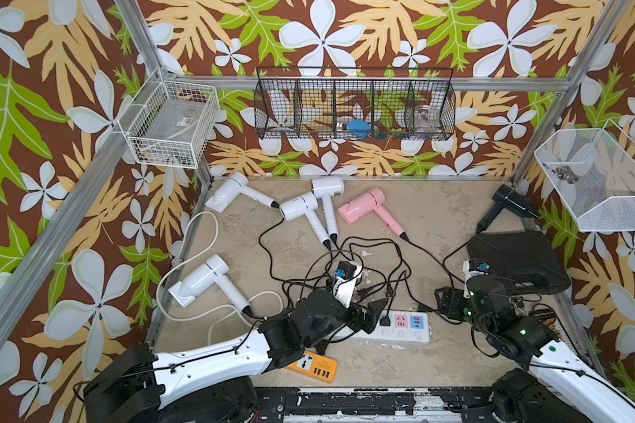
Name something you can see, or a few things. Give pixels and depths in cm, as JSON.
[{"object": "black plastic tool case", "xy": [520, 263], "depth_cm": 94.2}, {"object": "blue object in basket", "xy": [361, 129], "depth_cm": 95.7}, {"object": "metal clip in basket", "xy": [565, 172], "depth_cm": 87.4}, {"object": "black wire basket", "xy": [365, 104], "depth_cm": 98.8}, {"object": "white mesh basket", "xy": [605, 181], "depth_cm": 83.2}, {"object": "black hair dryer", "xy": [506, 196], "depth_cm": 111.0}]
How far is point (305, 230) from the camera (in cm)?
107.5
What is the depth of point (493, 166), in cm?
122.2
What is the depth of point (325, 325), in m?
0.594
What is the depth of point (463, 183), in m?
1.232
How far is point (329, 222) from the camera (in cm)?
106.5
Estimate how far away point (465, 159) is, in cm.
121.0
